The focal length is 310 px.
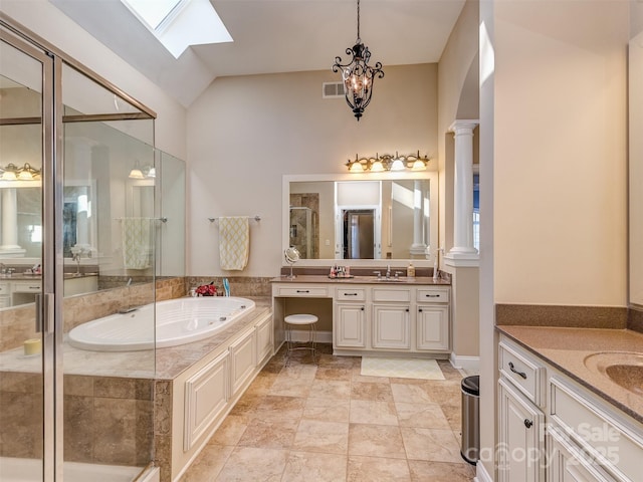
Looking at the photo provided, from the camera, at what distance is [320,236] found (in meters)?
4.11

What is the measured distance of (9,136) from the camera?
148cm

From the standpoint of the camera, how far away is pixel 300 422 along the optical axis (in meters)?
2.29

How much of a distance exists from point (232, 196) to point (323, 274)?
1.59 m

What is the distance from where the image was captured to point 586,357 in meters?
1.14

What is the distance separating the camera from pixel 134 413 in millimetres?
1739

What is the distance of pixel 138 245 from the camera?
261 centimetres

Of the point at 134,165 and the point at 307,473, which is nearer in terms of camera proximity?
the point at 307,473

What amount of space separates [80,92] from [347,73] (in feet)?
5.14

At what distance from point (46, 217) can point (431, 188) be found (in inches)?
144

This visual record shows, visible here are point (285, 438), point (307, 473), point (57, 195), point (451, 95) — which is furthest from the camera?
point (451, 95)

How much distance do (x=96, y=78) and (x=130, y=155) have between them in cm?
124

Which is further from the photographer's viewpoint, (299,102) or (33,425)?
(299,102)

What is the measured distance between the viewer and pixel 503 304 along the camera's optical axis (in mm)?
1555

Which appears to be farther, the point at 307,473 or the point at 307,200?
the point at 307,200

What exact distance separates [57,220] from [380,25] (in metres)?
3.32

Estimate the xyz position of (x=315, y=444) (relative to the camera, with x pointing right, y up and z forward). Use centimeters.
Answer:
(-4, -132, 204)

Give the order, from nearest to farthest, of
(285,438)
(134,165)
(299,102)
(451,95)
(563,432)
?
1. (563,432)
2. (285,438)
3. (134,165)
4. (451,95)
5. (299,102)

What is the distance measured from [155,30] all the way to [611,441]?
4271 mm

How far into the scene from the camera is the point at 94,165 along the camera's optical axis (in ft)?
7.76

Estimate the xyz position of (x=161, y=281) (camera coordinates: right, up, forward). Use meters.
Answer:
(-1.89, -0.48, 3.71)

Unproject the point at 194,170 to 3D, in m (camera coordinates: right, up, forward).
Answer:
(-1.72, 0.96, 4.25)

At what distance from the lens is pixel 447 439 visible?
6.89 feet
